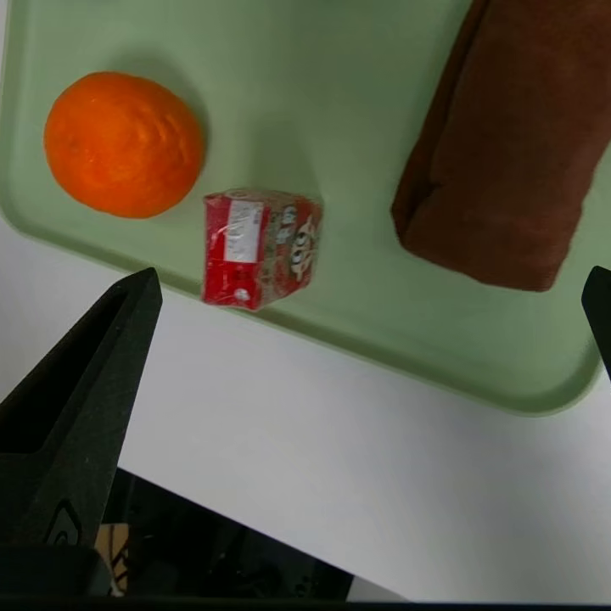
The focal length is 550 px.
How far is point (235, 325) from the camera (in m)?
0.338
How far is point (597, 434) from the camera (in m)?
0.288
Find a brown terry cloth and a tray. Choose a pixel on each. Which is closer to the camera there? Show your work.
Brown terry cloth: at (553, 58), depth ~ 21.0 cm
Tray: at (305, 75), depth ~ 29.7 cm
Depths: 21.0 < 29.7
Answer: brown terry cloth
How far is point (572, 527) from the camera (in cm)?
30.0
